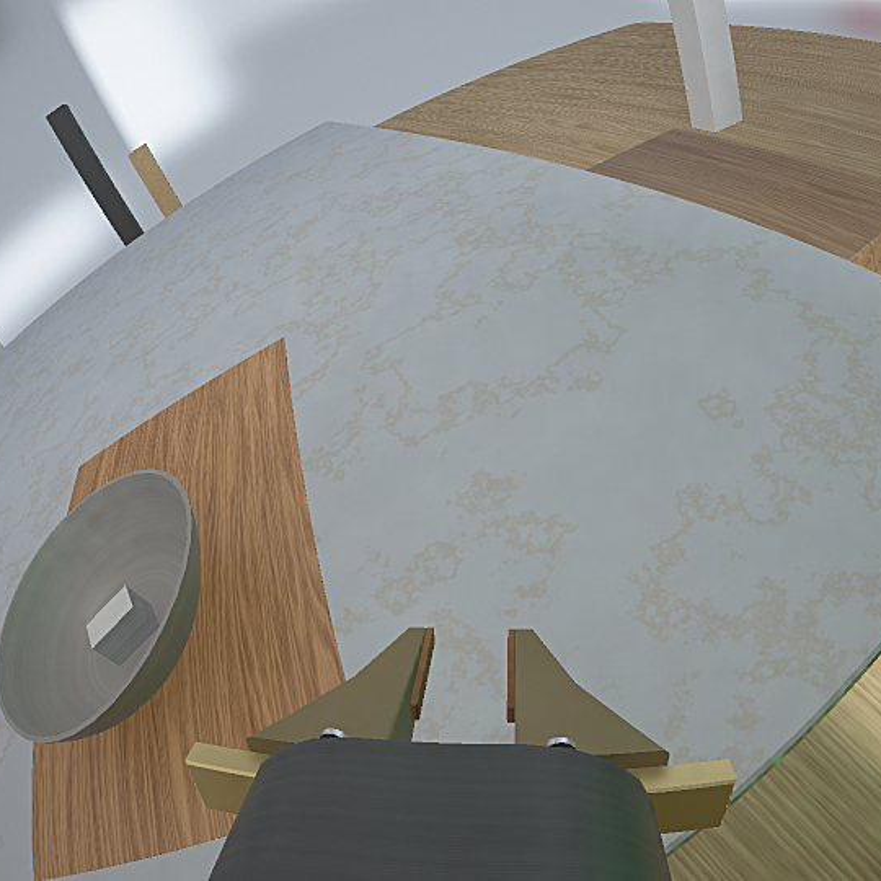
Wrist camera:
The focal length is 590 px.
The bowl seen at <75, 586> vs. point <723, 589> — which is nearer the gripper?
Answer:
point <723, 589>
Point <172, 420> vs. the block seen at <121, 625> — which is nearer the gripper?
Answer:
the block seen at <121, 625>
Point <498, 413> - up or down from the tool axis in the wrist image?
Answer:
up
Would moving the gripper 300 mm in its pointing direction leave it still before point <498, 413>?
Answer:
no
